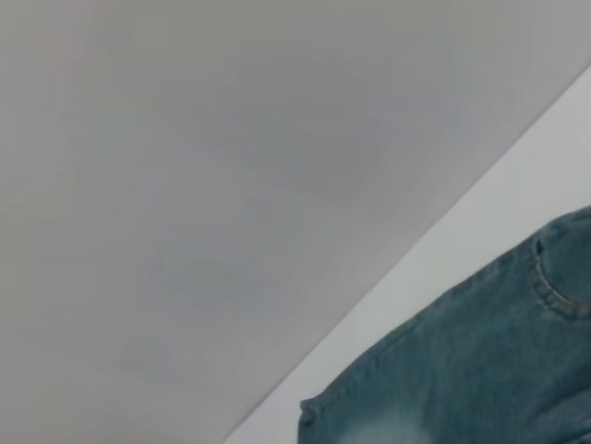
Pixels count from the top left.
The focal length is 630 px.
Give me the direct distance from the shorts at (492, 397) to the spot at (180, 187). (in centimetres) 32.8 centimeters.
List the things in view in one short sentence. A blue denim garment, a white surface and a plain grey surface are in view.
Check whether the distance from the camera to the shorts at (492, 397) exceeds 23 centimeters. Yes.
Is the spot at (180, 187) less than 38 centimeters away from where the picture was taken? No.
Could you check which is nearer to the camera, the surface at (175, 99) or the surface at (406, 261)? The surface at (175, 99).
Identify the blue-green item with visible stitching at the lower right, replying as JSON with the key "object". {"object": "denim garment"}
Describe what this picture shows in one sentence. Part of a blue denim garment lies on a white surface at the lower right, with a plain grey area filling the upper left beyond a diagonal edge.
